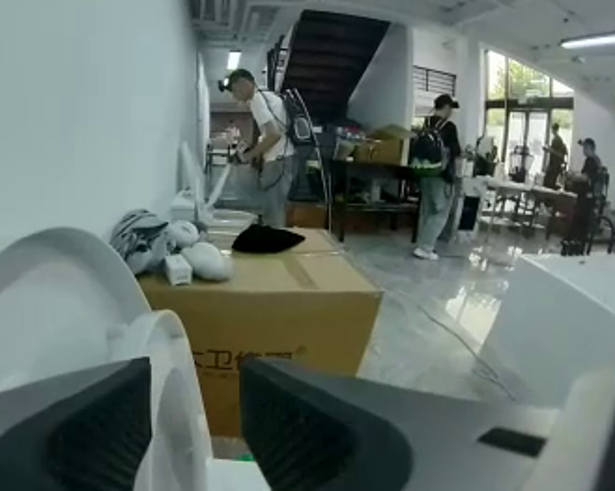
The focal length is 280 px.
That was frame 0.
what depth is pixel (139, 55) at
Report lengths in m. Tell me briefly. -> Pixel (139, 55) is at a depth of 0.88 metres.
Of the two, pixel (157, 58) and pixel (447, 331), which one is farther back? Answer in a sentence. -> Comparing pixel (157, 58) with pixel (447, 331), the object at greater depth is pixel (447, 331).
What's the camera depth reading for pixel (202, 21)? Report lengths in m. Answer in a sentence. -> Relative to the camera, pixel (202, 21) sits at a depth of 2.97 metres.
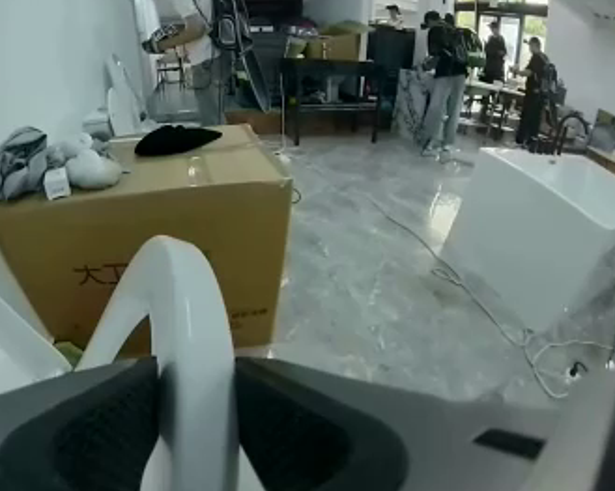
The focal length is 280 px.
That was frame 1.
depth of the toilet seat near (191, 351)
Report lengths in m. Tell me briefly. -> The depth of the toilet seat near (191, 351) is 0.10 metres.
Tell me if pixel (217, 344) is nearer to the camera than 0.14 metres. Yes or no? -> yes
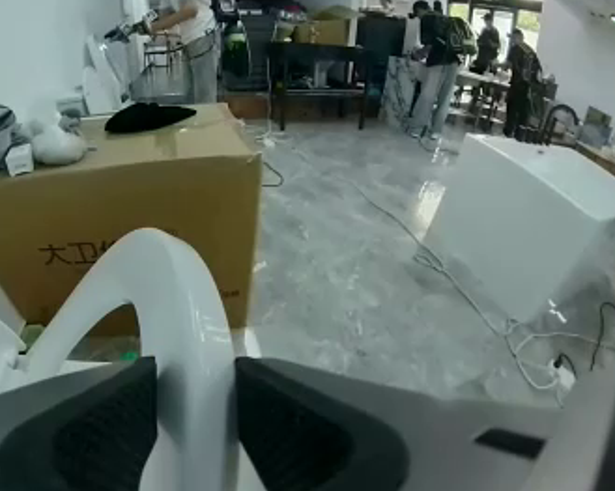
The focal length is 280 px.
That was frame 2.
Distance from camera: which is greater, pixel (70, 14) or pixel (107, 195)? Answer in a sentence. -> Of pixel (70, 14) and pixel (107, 195), the one sitting further away is pixel (70, 14).
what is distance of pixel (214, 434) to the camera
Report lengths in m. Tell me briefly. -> In camera coordinates, pixel (214, 434) has a depth of 0.09 metres.
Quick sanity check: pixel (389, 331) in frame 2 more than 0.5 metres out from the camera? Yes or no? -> yes
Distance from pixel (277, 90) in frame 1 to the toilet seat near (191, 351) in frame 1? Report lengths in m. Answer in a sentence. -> The distance of the toilet seat near (191, 351) in frame 1 from pixel (277, 90) in frame 1 is about 3.62 metres.
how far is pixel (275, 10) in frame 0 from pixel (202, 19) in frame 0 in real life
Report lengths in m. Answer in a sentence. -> The vector from pixel (202, 19) in frame 0 to pixel (275, 10) in frame 0 has a length of 1.02 metres.
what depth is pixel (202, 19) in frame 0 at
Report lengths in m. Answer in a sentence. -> The range from the camera to pixel (202, 19) in frame 0 is 2.91 metres.
